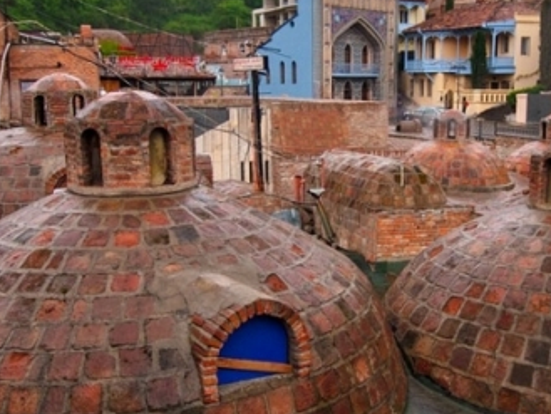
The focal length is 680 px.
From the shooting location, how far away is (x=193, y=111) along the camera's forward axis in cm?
3365

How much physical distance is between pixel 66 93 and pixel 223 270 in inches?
445

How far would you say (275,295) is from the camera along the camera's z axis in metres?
7.65

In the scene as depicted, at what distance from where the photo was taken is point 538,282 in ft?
30.0

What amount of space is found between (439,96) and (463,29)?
6201 mm

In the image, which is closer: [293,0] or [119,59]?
[119,59]

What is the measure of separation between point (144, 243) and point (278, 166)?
965 inches

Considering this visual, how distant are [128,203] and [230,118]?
83.7ft

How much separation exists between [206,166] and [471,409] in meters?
13.2

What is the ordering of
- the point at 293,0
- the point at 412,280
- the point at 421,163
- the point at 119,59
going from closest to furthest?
1. the point at 412,280
2. the point at 421,163
3. the point at 119,59
4. the point at 293,0

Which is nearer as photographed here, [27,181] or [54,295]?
[54,295]

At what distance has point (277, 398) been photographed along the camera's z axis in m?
7.11

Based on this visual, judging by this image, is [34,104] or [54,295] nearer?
[54,295]

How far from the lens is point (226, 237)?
819 centimetres

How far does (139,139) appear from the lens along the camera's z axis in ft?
27.6

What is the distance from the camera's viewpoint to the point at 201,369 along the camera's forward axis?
675cm

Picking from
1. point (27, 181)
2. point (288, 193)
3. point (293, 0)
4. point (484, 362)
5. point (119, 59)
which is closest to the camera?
point (484, 362)

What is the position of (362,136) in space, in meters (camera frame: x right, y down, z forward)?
(4.35, -3.51, 33.32)

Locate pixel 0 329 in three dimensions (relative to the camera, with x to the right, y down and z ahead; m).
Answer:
(-2.76, 1.22, 7.09)

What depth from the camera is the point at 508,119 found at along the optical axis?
52.4 m

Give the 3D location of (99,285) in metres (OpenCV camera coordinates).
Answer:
(-1.84, 0.82, 7.31)

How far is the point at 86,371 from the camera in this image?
6.71 meters

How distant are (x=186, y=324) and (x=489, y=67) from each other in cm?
5347
